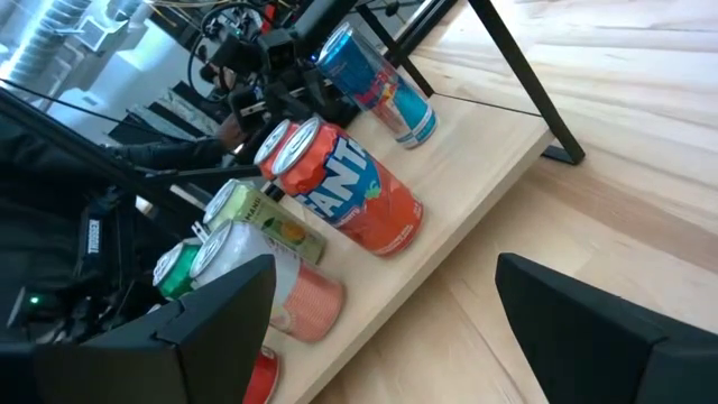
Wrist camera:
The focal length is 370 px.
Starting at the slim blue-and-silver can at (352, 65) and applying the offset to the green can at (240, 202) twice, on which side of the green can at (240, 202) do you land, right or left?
Left

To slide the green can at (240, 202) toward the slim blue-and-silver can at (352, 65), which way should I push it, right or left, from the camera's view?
Right

